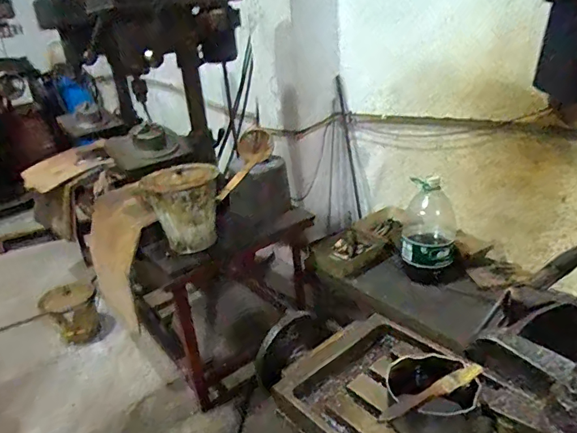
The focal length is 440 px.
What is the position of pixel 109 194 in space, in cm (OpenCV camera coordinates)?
(-85.2, -10.6, 206.2)

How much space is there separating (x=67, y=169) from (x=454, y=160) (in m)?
1.83

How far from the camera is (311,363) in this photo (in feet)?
2.25

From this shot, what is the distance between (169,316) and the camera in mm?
2265

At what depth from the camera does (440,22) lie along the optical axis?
1.82m

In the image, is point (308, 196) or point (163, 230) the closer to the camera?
point (163, 230)

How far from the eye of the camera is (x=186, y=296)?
2255 millimetres

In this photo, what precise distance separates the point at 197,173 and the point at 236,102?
1331mm

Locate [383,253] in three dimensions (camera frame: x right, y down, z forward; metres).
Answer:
(0.357, 0.140, 1.689)

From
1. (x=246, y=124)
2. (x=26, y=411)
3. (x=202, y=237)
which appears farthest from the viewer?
(x=246, y=124)

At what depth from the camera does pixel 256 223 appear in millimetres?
1781

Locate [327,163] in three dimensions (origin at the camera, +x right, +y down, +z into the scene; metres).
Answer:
(0.193, -0.269, 2.258)

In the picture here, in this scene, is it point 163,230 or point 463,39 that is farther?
point 463,39

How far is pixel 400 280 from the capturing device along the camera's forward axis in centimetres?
157.1

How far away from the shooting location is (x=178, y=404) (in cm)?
178.3

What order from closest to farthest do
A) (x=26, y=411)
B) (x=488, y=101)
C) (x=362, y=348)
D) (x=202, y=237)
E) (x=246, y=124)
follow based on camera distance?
(x=362, y=348) < (x=202, y=237) < (x=488, y=101) < (x=26, y=411) < (x=246, y=124)

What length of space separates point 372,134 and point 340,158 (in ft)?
0.69

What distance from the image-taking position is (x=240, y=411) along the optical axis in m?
1.75

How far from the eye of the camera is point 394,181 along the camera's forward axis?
220.3 centimetres

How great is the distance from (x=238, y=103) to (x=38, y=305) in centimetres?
157.1

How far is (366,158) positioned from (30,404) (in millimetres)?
1914

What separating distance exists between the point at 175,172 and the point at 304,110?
881mm

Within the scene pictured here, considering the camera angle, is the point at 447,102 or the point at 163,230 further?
the point at 447,102
